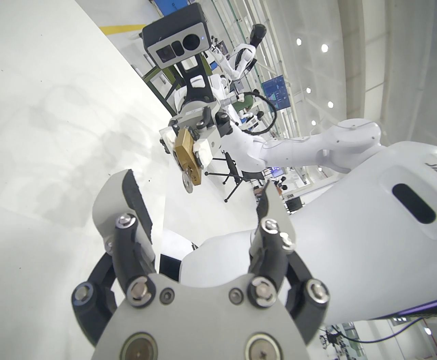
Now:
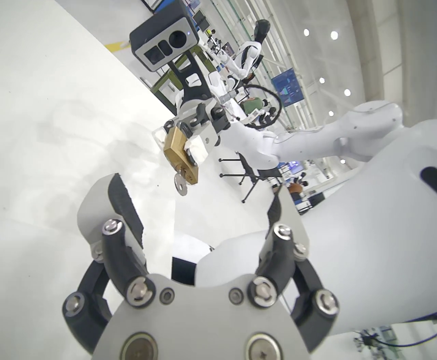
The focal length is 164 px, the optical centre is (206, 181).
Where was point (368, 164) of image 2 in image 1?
[346, 176]
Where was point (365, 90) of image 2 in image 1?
[347, 104]
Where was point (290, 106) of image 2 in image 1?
[276, 112]
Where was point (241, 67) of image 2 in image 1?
[235, 69]
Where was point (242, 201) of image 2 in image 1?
[225, 201]
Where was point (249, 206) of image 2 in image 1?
[231, 205]
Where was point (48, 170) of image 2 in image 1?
[39, 157]
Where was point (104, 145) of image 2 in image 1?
[97, 135]
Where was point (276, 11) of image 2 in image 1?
[272, 17]
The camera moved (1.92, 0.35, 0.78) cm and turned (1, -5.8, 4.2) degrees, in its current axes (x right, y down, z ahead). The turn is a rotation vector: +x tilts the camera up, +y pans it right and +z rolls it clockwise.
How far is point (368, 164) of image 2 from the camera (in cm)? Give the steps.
In image 1: (346, 176)
Lens distortion: too large to triangulate
Depth by eye ≈ 28.1 cm
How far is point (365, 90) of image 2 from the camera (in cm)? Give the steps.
In image 1: (347, 104)
Lens distortion: too large to triangulate
Depth by eye ≈ 396.1 cm
